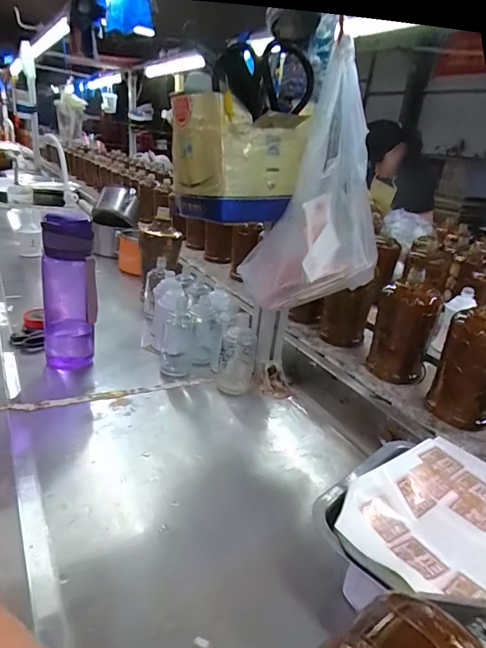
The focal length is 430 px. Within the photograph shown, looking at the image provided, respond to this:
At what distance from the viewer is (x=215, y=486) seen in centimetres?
49.3

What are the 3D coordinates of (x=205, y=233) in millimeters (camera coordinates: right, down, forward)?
(-113, -271, 1272)

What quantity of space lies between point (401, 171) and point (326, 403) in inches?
66.98

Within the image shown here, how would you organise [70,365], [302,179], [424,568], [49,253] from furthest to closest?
1. [70,365]
2. [49,253]
3. [302,179]
4. [424,568]

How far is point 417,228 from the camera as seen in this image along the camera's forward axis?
1.41 m

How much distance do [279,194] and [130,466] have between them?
0.37 metres

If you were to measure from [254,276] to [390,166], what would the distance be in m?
1.69

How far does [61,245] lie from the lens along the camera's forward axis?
585 millimetres

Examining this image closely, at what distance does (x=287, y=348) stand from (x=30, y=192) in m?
1.71

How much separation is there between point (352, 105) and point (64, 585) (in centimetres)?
58.4

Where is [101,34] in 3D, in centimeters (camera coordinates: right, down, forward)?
(-56.5, -115.0, 169.9)

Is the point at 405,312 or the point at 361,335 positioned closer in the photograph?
the point at 405,312

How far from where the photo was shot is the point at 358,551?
342 mm

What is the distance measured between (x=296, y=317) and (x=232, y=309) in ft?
0.81

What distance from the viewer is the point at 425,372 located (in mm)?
721

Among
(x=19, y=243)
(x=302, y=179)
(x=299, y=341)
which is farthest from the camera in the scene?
(x=19, y=243)

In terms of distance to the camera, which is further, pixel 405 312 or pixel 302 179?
pixel 405 312

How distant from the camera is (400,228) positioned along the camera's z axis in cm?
141.7

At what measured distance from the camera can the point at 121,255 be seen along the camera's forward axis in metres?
1.19

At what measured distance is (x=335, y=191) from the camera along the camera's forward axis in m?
0.51

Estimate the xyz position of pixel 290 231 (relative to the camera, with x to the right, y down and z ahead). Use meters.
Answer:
(0.059, -0.114, 0.527)

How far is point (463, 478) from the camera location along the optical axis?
1.456 feet

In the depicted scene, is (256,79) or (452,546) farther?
(256,79)
